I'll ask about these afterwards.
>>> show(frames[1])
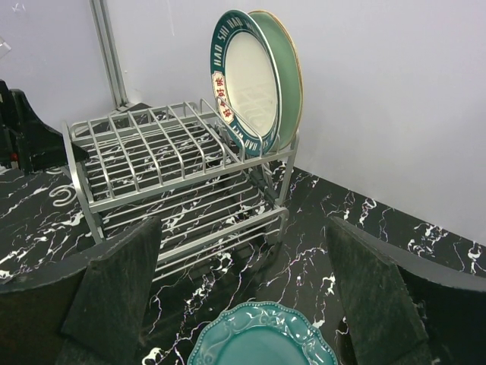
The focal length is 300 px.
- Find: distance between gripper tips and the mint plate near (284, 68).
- 26.4 cm.
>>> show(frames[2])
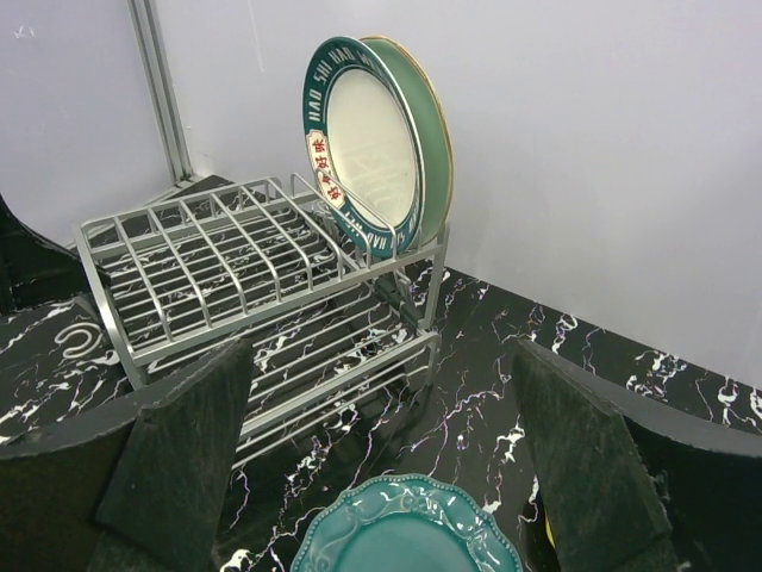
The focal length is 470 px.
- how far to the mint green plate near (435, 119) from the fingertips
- 26.4 cm.
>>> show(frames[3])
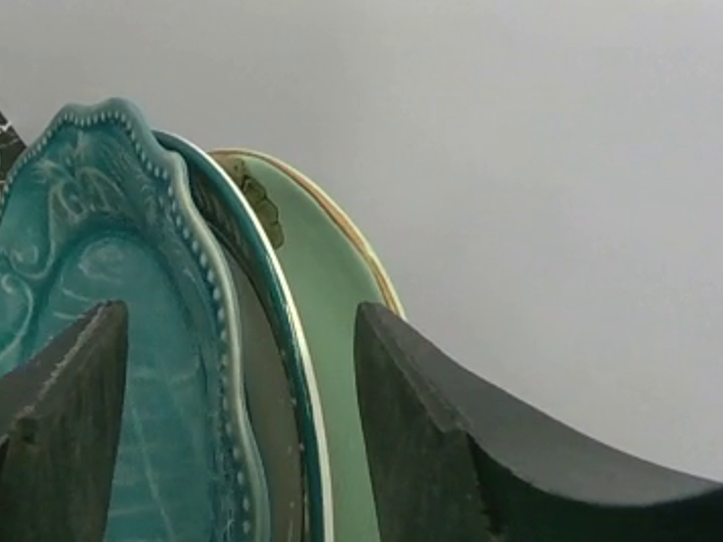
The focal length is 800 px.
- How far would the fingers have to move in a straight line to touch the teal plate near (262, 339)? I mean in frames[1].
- 35.3 cm.
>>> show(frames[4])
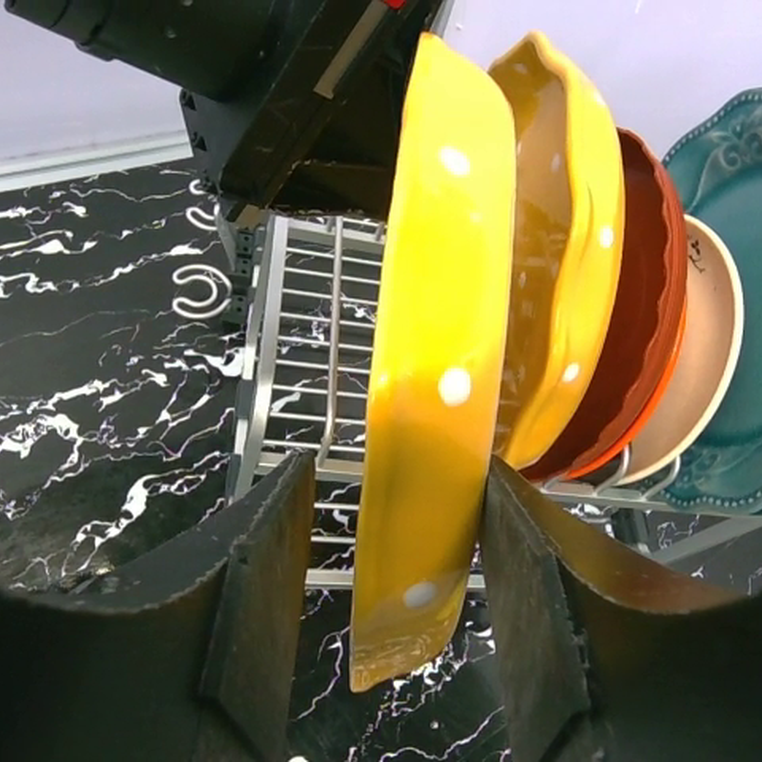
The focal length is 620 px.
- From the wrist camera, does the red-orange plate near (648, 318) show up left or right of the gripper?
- Right.
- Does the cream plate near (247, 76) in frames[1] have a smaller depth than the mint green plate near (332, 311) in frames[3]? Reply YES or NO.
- NO.
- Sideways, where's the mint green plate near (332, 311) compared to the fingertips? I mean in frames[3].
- 2.2 cm right.
